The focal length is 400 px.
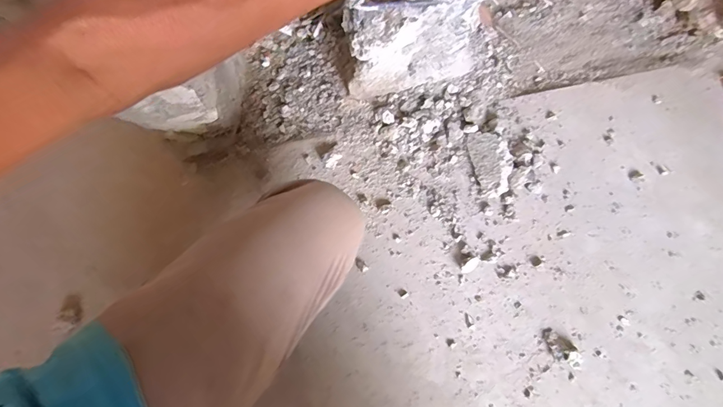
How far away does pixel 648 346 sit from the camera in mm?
599

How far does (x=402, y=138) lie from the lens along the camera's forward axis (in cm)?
65.8

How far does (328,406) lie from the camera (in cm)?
59.3

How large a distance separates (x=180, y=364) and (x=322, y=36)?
0.558m

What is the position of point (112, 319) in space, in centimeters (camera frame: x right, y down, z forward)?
(-23.0, 10.7, 36.8)

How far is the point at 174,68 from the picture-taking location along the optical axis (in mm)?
283

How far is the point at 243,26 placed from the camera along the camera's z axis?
0.936 ft

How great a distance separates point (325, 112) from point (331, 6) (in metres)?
0.196

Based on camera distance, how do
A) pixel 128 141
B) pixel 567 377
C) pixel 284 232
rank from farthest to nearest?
pixel 128 141
pixel 567 377
pixel 284 232

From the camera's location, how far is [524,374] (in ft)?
1.961

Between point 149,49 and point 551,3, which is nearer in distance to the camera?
point 149,49

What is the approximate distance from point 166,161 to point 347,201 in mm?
368

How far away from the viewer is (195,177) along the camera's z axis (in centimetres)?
66.2

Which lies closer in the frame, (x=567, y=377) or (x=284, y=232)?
(x=284, y=232)

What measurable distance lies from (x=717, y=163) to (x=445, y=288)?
19.02 inches

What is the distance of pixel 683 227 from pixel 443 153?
0.393 metres

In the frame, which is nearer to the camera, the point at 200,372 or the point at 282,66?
the point at 200,372

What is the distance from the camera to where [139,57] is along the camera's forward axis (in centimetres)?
26.2

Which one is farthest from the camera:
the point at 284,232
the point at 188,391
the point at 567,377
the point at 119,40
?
the point at 567,377

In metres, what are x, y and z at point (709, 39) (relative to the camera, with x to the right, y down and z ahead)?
(0.580, -0.273, 0.662)

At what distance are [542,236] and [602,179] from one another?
0.452ft

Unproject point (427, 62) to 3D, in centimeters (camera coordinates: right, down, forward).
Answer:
(10.6, -22.4, 63.2)

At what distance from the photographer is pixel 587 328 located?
1.996 ft
